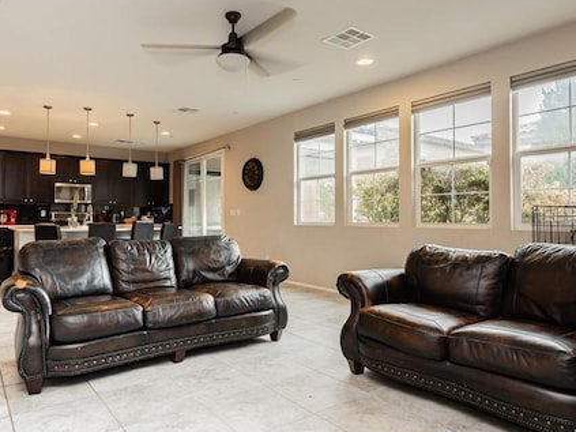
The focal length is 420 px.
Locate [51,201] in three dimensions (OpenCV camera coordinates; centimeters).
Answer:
(-499, -31, 819)

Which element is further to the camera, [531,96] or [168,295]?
[531,96]

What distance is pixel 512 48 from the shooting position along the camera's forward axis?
13.7 feet

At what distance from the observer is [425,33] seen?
385cm

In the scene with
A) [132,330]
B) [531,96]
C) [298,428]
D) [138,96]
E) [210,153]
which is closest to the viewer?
[298,428]

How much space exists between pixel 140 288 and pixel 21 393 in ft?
3.77

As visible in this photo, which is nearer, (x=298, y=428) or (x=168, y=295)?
(x=298, y=428)

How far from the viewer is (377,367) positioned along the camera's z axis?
273cm

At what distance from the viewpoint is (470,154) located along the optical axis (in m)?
4.59

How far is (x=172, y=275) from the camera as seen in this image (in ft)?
11.8

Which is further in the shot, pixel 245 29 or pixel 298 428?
pixel 245 29

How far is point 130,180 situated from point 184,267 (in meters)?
6.38

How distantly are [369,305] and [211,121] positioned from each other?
4992mm

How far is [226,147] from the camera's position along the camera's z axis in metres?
7.81

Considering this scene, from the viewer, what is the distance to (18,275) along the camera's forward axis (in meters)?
2.69

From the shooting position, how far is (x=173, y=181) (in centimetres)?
967

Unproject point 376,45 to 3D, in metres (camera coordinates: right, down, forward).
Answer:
(0.82, -1.62, 4.07)

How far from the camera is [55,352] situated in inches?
95.3

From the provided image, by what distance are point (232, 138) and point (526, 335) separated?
628 cm

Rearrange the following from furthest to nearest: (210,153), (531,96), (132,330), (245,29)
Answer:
(210,153)
(531,96)
(245,29)
(132,330)

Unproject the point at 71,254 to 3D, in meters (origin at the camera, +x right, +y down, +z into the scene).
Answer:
(-1.72, 0.30, 3.10)

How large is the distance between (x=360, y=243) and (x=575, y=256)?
9.87 ft

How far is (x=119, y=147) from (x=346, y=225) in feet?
19.9
